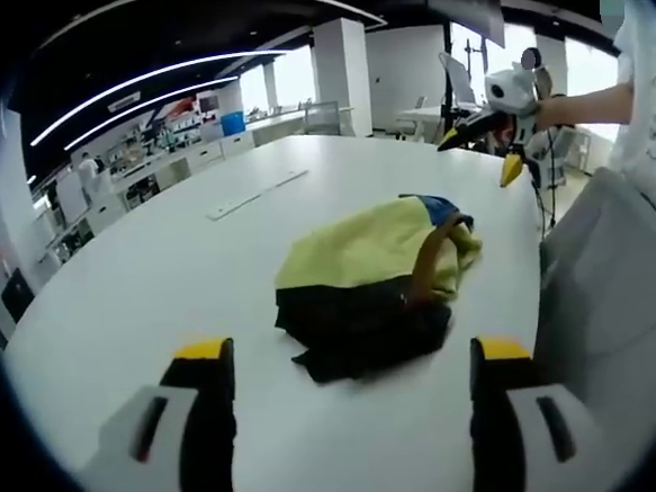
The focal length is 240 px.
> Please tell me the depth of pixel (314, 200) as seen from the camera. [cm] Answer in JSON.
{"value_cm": 47.6}
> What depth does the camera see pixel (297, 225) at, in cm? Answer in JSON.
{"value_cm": 40.4}
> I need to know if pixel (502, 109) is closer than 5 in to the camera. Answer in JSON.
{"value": false}
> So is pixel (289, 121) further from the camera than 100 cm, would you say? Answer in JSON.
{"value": true}
